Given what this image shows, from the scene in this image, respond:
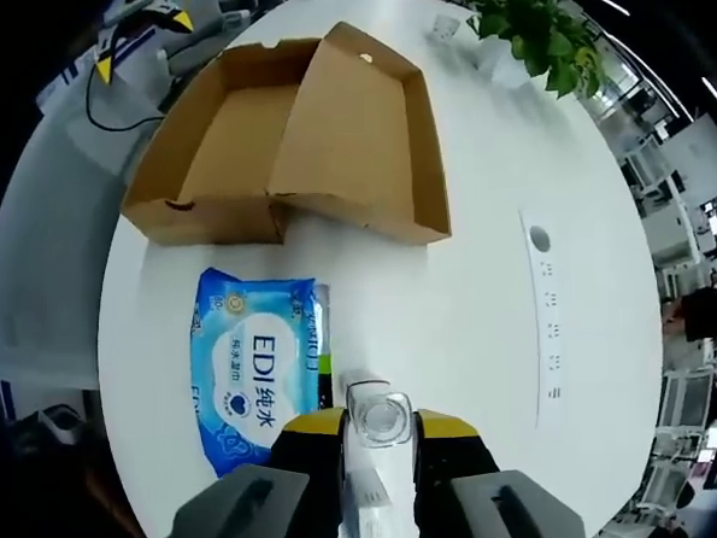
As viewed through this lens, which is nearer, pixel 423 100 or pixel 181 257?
pixel 181 257

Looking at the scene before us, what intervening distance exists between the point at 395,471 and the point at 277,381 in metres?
0.149

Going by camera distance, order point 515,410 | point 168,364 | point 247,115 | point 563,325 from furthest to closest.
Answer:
point 247,115, point 563,325, point 515,410, point 168,364

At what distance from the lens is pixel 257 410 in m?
0.168

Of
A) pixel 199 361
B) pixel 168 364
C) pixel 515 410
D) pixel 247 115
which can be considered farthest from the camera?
pixel 247 115

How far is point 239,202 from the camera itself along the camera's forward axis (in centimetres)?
16.8

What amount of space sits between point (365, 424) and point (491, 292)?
224mm

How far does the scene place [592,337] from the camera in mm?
260

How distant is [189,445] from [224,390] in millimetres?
108

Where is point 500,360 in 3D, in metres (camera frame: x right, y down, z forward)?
(0.156, 0.098, 0.237)

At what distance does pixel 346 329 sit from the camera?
231 mm

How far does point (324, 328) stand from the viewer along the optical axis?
0.225 meters

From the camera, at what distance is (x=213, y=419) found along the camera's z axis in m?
0.161

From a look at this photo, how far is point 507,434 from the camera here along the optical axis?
0.210m

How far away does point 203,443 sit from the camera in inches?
5.92

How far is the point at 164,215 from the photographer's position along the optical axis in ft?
0.555

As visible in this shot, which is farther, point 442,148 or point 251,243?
point 442,148

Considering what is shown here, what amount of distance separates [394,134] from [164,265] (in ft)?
1.002

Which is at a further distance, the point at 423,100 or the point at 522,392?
the point at 423,100

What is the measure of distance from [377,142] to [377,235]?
10.4 cm

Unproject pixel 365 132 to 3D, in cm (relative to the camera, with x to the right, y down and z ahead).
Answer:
(0.5, -14.7, 24.5)

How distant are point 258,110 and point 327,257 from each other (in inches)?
10.06

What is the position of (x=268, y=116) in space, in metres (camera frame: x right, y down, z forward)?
(-0.129, -0.215, 0.296)
